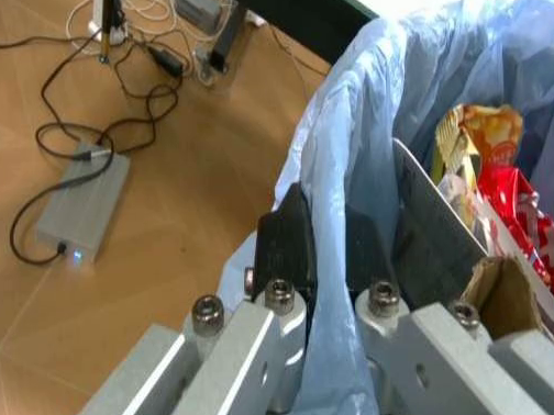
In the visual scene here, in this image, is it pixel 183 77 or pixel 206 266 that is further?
pixel 183 77

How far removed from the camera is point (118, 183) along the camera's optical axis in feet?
3.114

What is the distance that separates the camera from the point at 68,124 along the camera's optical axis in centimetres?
102.3

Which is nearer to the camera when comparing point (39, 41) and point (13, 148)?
point (13, 148)

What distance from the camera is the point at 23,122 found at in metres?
0.970

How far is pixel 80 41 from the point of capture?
47.64 inches

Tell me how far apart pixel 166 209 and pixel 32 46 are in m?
0.597

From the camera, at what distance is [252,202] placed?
1.166 meters

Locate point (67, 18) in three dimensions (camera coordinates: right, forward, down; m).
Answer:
(-0.729, 1.235, -0.496)

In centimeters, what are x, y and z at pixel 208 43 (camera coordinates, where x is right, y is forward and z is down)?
(-28.9, 149.3, -52.0)

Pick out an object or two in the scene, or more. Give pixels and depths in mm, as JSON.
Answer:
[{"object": "power brick", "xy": [81, 209], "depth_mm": 871}]

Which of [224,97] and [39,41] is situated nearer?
[39,41]

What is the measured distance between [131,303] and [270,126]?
76.4cm

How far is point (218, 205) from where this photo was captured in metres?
1.103

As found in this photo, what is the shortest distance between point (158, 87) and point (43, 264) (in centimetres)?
61.8

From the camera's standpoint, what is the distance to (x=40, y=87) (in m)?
1.046

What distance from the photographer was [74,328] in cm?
77.5

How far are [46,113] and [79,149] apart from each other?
0.172m
